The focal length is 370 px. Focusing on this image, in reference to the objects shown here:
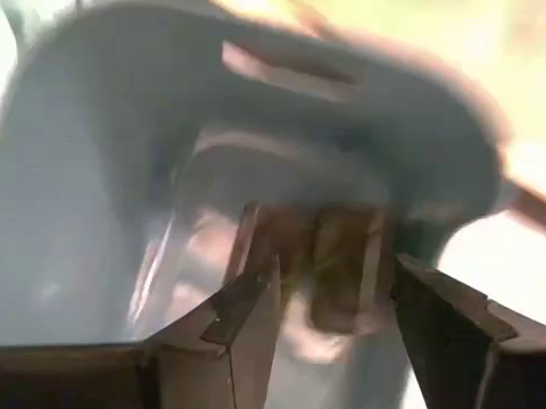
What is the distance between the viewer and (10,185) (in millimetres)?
147

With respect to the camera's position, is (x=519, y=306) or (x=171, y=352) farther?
(x=519, y=306)

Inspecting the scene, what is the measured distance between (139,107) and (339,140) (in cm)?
10.9

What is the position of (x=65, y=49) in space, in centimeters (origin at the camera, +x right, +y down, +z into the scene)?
(-7.8, -5.9, 14.6)

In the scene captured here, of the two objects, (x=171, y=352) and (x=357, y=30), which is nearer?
(x=171, y=352)

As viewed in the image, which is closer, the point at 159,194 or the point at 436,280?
the point at 436,280

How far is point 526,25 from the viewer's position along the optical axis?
228 mm

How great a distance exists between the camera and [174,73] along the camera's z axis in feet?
0.578

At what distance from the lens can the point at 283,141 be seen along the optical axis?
0.771 ft

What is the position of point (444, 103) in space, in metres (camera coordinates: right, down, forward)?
(0.065, -0.038, 0.134)

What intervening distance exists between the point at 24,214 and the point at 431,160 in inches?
6.97

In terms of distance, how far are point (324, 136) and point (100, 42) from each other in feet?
0.399

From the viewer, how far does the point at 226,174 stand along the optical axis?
0.806 feet

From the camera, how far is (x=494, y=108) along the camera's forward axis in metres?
0.229

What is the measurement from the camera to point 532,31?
0.227 meters

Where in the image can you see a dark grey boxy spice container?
(321, 264)

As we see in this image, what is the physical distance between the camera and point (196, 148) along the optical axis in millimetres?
245

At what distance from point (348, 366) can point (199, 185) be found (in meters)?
0.151
